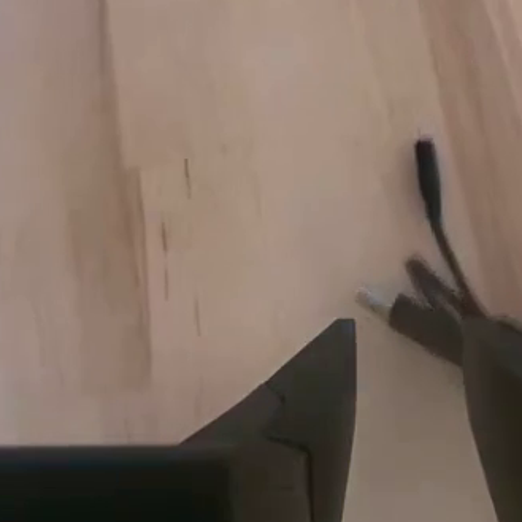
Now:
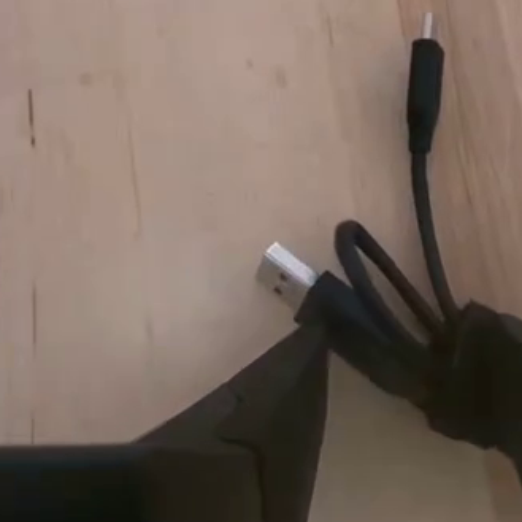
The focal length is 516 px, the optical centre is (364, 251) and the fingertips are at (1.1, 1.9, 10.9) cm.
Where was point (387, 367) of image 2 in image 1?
[446, 342]
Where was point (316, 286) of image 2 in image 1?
[395, 305]
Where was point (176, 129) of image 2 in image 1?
[289, 186]
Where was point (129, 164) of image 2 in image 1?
[257, 209]
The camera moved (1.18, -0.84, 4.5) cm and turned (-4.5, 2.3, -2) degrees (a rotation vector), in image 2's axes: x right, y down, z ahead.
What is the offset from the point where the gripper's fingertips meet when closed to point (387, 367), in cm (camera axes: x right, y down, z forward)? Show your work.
Match in image 1: (446, 342)
Lens distortion: small
With the camera's turn undone = (446, 342) rotated by (4.5, -2.3, 2) degrees = (422, 303)
Disparity in y = 303 - 367 = -64 px
Pixels from centre = 303 - 251 = 52 px
Depth = (focal length × move down - pixels from centre × move ahead) / disparity = (516 × (-0.84) - 52 × 4.5) / (-64) = (-433.44 - 234) / (-64) = -667.44 / (-64) = 10.4 cm
Right of the camera = (x - centre x) × depth / focal length = (387 - 364) × 10.4 / 516 = 0.5 cm
Down from the camera = (y - centre y) × depth / focal length = (367 - 251) × 10.4 / 516 = 2.3 cm
From the fingertips = (right, down, depth) - fingertips = (0.5, 2.3, 10.4) - (1.1, 1.9, 10.9) = (-0.6, 0.4, -0.5) cm
Between the fingers? yes
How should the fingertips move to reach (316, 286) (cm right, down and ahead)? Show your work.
Match in image 1: (395, 305)
Lens distortion: small
With the camera's turn undone = (395, 305) rotated by (4.5, -2.3, 2) degrees = (373, 265)
Disparity in x = 373 - 316 = 57 px
Pixels from centre = 373 - 364 = 9 px
Depth = (focal length × move right - pixels from centre × move ahead) / disparity = (516 × 1.18 - 9 × 4.5) / 57 = (608.88 - 40.5) / 57 = 568.38 / 57 = 10.0 cm
Right of the camera = (x - centre x) × depth / focal length = (316 - 364) × 10.0 / 516 = -0.9 cm
Down from the camera = (y - centre y) × depth / focal length = (286 - 251) × 10.0 / 516 = 0.7 cm
From the fingertips = (right, down, depth) - fingertips = (-0.9, 0.7, 10.0) - (1.1, 1.9, 10.9) = (-2.0, -1.2, -0.9) cm
Between the fingers? maybe
